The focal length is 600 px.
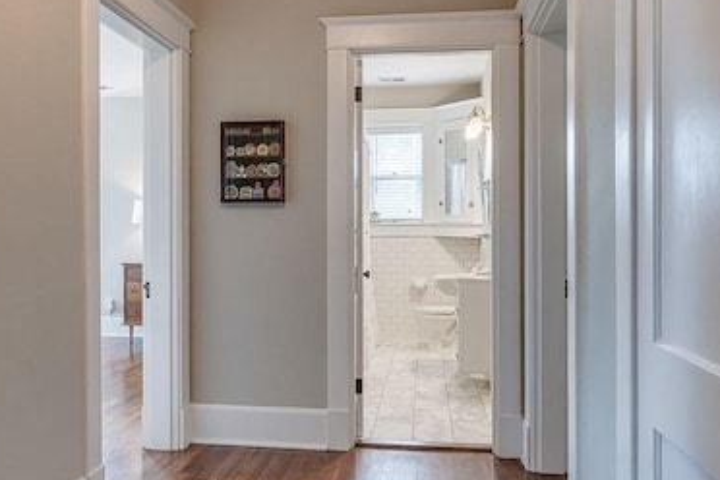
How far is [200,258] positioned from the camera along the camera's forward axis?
10.7 feet

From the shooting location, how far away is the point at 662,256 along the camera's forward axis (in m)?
1.20

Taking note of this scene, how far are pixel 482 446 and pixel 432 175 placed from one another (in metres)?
3.42

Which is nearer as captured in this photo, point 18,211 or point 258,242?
point 18,211

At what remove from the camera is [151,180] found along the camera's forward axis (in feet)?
10.3

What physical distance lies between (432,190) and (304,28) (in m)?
3.21

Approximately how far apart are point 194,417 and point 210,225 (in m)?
1.04

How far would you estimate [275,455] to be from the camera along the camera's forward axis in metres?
3.09

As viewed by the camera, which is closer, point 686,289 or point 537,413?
point 686,289

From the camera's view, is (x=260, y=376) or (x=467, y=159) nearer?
(x=260, y=376)

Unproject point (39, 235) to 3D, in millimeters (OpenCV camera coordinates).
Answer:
(-1095, -17, 2036)

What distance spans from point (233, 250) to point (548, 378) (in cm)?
171

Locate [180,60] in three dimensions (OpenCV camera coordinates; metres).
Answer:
(-0.94, -0.94, 3.13)

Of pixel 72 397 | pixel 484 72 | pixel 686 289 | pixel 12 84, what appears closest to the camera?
pixel 686 289

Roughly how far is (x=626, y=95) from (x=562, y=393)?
1.81 meters

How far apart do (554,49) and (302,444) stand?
7.65ft

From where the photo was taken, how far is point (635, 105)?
4.40 ft

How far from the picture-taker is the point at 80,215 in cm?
228

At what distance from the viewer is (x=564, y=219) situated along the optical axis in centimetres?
278

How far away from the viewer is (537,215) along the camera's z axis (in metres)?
2.82

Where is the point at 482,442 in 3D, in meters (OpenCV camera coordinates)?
(0.66, 1.10, 3.31)

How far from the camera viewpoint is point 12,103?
190 cm

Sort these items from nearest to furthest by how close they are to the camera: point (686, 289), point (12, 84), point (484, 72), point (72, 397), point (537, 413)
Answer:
1. point (686, 289)
2. point (12, 84)
3. point (72, 397)
4. point (537, 413)
5. point (484, 72)
